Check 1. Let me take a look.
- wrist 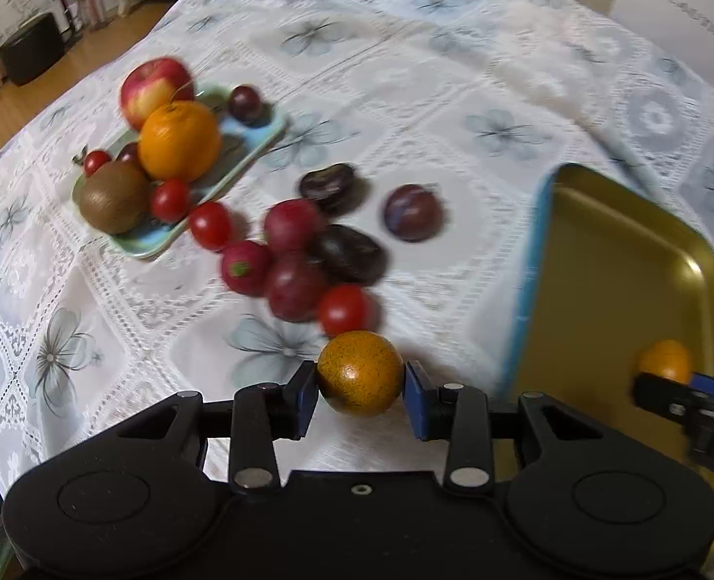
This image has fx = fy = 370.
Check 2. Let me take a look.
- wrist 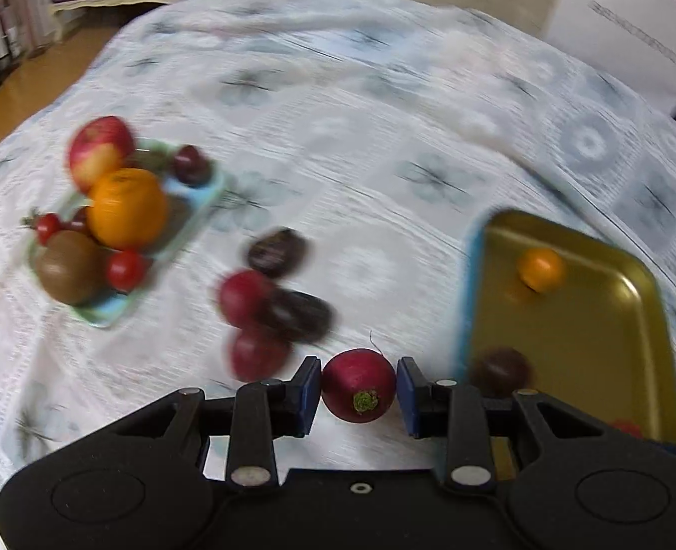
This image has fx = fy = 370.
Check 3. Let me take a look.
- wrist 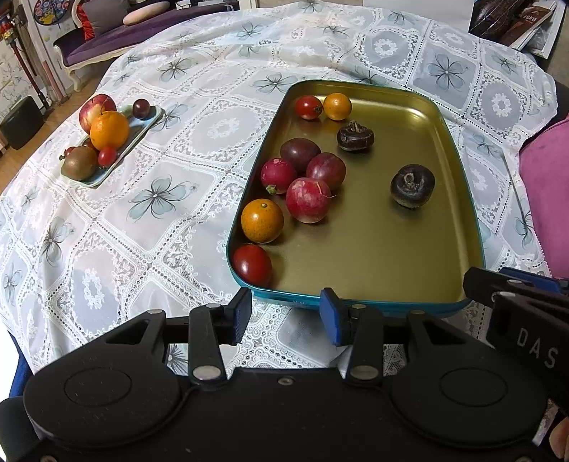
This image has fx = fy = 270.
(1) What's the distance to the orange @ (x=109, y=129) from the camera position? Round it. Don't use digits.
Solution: thirteen inches
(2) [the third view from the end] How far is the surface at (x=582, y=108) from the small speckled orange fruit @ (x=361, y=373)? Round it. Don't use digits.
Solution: fifteen inches
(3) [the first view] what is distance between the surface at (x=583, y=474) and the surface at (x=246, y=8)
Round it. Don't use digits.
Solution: twenty-eight inches
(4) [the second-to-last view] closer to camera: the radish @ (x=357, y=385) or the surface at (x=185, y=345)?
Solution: the radish @ (x=357, y=385)
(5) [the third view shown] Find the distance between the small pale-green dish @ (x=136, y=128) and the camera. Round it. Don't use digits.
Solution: sixteen inches
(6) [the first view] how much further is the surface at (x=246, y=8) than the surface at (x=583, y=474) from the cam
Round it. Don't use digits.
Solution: seventeen inches
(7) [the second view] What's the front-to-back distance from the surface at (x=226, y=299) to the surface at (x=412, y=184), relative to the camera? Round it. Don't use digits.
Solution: four inches
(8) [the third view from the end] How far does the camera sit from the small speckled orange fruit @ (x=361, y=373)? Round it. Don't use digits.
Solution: six inches
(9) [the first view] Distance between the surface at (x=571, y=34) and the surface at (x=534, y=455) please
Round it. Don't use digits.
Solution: twenty-three inches
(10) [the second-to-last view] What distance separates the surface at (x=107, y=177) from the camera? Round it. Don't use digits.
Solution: ten inches
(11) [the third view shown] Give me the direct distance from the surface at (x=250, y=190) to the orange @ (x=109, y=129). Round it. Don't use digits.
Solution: eleven inches
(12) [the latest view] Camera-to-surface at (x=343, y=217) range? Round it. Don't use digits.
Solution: ten inches
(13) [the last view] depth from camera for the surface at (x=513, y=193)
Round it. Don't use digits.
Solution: twelve inches
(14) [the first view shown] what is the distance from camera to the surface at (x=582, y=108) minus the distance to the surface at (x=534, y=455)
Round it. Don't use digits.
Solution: nine inches
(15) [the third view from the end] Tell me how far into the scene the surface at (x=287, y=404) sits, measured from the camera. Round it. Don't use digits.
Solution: four inches
